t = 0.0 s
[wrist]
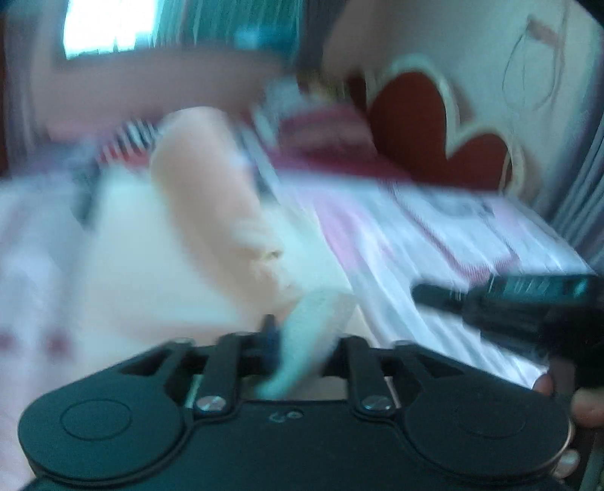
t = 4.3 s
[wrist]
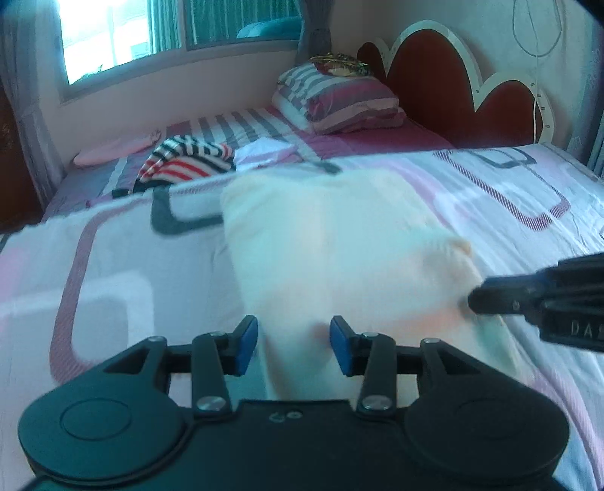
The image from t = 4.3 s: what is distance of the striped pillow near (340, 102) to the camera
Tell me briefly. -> Somewhere near 44.9 inches.
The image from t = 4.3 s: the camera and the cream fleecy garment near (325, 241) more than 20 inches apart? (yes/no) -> no
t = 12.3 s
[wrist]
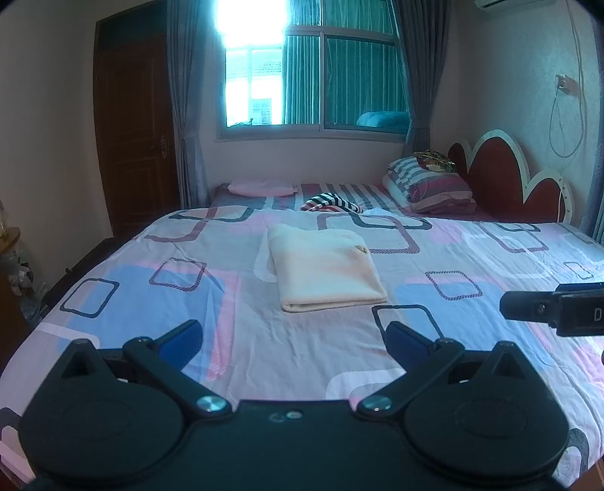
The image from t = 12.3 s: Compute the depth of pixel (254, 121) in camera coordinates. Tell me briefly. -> Somewhere near 87.5 inches.
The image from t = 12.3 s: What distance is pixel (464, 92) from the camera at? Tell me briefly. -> The camera is 71.8 inches from pixel (464, 92).
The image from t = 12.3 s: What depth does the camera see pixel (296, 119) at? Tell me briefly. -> I'd estimate 87.5 inches.
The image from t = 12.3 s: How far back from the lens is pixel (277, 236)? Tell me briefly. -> That's 25.2 inches.
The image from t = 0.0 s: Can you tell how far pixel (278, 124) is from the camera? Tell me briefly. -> Estimated at 48.5 inches.
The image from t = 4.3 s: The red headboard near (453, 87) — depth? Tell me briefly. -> The camera is 39.7 inches from the red headboard near (453, 87).
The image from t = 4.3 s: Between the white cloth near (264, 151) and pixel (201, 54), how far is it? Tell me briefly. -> approx 40.4 inches
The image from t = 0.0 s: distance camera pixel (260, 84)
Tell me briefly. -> Close to 62.5 inches.
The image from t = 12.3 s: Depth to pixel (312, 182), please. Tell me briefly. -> I'd estimate 90.3 inches.
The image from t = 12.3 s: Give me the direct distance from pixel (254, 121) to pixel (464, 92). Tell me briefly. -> That's roughly 74.3 inches.
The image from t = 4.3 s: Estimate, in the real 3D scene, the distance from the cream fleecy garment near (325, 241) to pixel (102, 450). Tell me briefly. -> Best guess: 7.5 inches.
